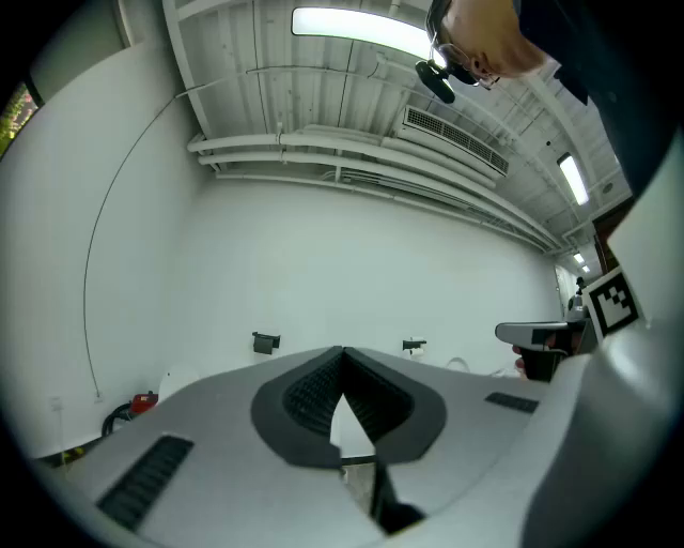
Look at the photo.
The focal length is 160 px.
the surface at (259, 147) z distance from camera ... 48.5 inches
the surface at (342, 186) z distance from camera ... 58.3 inches
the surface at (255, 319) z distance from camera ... 43.2 inches
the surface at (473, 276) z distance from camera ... 58.7 inches
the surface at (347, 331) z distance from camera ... 45.8 inches
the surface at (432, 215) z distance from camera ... 64.9 inches
